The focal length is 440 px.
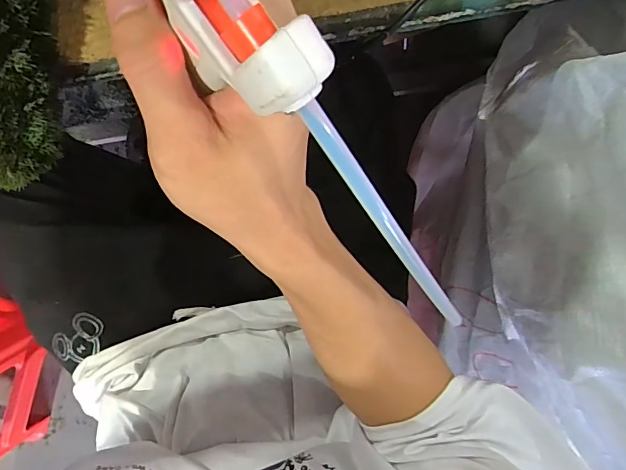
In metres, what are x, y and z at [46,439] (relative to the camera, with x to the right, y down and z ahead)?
(-0.717, 0.549, 1.121)

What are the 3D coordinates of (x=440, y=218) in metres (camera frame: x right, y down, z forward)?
(0.189, -0.024, 0.670)

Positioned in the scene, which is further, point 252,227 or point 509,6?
point 509,6

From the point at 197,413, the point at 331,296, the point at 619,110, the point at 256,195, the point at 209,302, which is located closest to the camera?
the point at 256,195

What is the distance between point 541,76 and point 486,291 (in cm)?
25.7

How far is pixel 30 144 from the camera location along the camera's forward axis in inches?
10.98

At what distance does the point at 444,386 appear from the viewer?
0.314 metres

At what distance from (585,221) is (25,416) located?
116.2 centimetres

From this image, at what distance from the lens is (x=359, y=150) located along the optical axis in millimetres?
520

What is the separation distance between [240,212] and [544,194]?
13.79 inches

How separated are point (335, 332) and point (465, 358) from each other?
0.366 meters

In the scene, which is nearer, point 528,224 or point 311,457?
point 311,457

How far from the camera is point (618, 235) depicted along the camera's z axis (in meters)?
0.362

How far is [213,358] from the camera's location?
45.1 centimetres

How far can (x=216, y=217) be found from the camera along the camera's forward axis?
0.625 feet

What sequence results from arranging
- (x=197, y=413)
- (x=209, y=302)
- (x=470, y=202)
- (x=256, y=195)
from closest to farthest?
(x=256, y=195) → (x=197, y=413) → (x=209, y=302) → (x=470, y=202)

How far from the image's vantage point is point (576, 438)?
1.405 ft

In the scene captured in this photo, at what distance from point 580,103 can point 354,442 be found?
339 mm

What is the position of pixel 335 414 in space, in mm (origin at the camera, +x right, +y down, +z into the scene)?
(20, 166, 407)

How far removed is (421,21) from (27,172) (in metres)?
0.298

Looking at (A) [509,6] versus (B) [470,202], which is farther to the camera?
(B) [470,202]

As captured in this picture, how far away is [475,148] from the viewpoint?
631mm

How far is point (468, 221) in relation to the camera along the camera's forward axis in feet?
1.954
